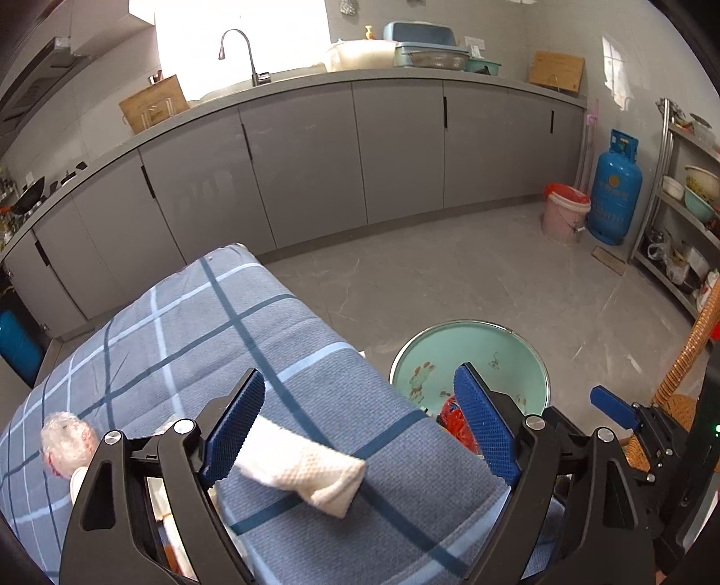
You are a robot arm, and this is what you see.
The depth at point [261, 255] is 1.200 m.
The depth at point [540, 427] is 0.065 m.
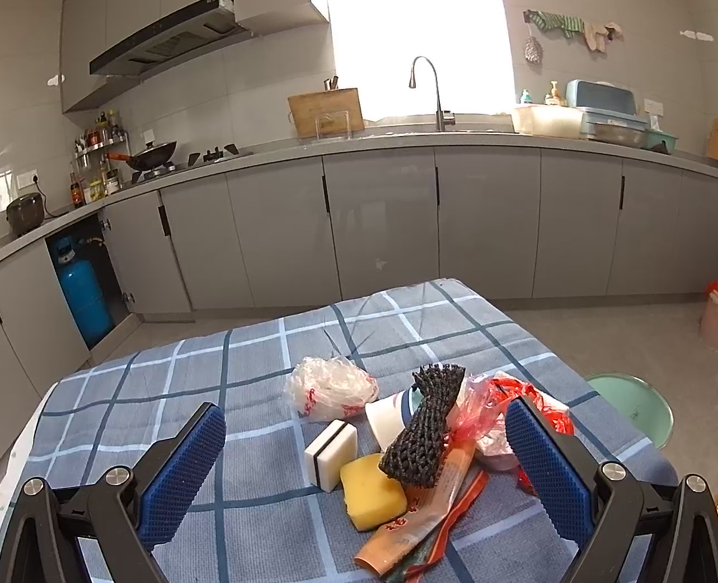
The depth at point [254, 205] is 1.379 m.
The depth at point [299, 379] is 0.402 m.
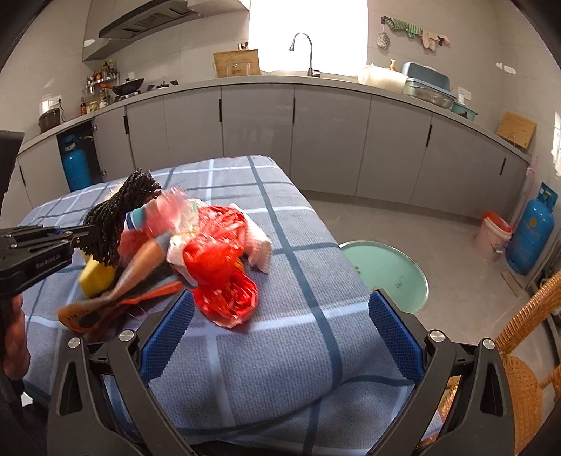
The depth at point [110, 254] is 0.170 m.
The depth at point [241, 280] is 0.205 m.
